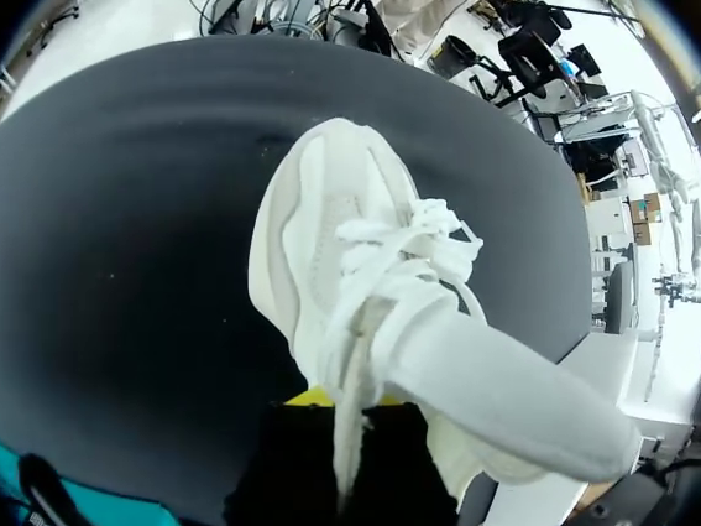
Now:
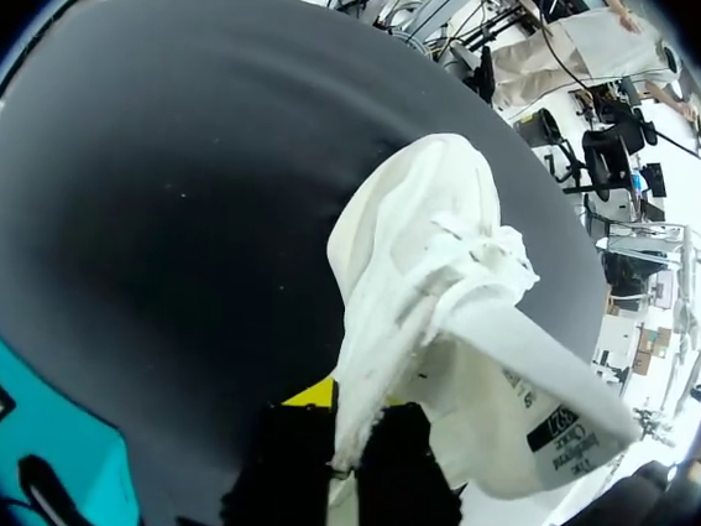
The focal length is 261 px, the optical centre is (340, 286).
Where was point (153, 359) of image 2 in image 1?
[152, 429]
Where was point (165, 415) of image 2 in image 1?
[183, 475]
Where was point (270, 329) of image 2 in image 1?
[237, 369]
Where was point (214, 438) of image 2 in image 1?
[234, 483]
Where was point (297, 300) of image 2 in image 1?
[250, 332]
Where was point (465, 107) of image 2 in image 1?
[363, 71]
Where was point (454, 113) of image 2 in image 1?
[352, 83]
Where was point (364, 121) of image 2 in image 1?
[255, 132]
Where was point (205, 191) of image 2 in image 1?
[133, 263]
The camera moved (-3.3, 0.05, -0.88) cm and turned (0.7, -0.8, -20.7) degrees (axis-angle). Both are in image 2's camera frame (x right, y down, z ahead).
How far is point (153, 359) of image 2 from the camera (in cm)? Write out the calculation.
Match in image 1: (152, 429)
Lens distortion: too large to triangulate
Depth ~ 13.5 cm
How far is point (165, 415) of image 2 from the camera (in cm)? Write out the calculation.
Match in image 1: (183, 475)
Lens distortion: too large to triangulate
Depth ~ 13.9 cm
